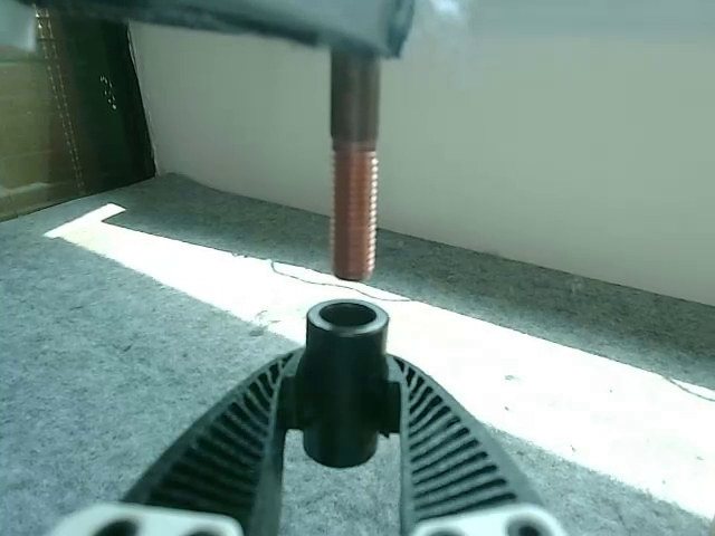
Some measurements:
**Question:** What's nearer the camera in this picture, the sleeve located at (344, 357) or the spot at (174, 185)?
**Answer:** the sleeve located at (344, 357)

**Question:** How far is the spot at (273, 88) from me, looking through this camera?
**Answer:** about 58.0 cm

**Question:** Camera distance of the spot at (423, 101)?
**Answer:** about 48.5 cm

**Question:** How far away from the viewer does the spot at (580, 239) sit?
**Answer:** about 45.6 cm

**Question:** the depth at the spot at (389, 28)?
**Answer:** about 8.0 cm

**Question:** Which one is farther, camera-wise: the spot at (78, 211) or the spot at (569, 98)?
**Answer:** the spot at (78, 211)

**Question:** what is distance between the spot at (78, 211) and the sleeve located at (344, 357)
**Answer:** about 63.2 cm

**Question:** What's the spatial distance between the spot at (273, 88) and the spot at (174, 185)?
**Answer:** about 22.7 cm

